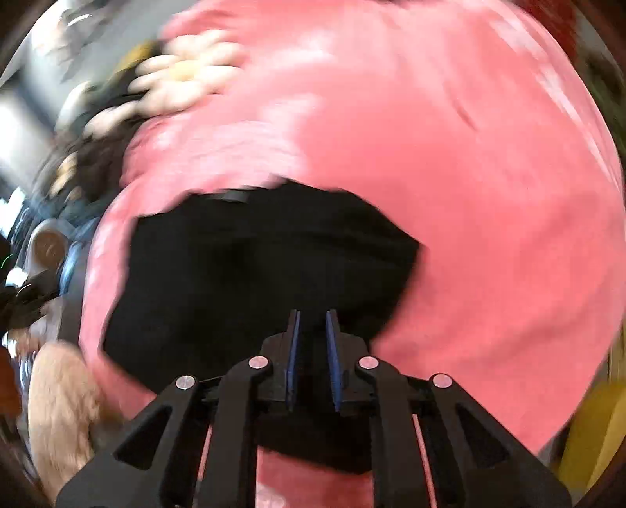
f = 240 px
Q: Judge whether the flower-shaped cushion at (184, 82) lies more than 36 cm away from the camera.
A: yes
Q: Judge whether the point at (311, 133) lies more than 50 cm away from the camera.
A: no
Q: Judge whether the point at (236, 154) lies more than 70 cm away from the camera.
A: no
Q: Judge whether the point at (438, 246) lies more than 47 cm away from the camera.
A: no
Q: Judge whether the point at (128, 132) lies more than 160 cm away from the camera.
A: no
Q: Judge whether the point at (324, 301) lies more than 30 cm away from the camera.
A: no
